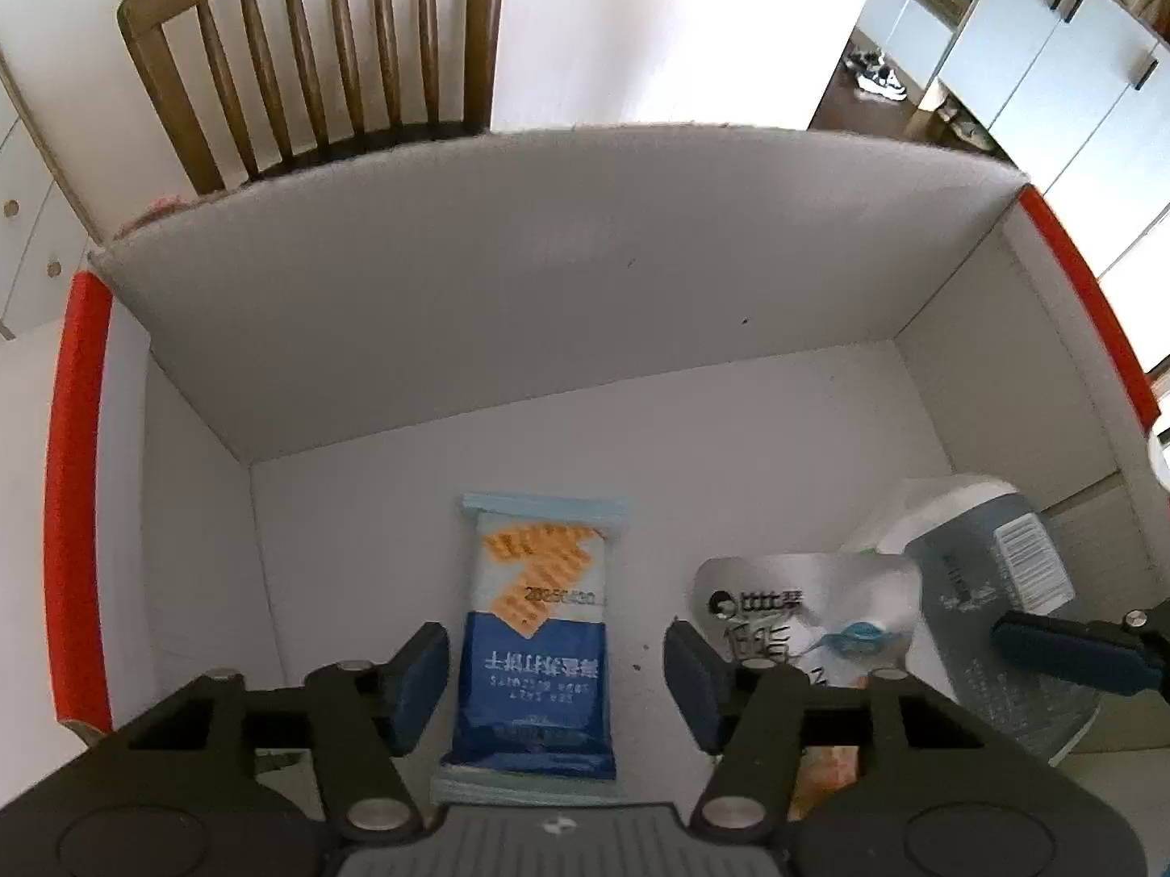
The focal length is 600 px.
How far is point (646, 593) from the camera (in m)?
0.186
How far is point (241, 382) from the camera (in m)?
0.138
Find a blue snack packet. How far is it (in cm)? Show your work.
Location: (533, 658)
Opposite edges: (465, 631), (605, 640)
Size in the image = √((605 − 465)² + (640 − 631)²) = 140 px
True size ≈ 3.9 cm
Distance = focal length × true size ÷ size in the image = 600 × 3.9 ÷ 140 = 16.7 cm
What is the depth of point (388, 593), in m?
0.177
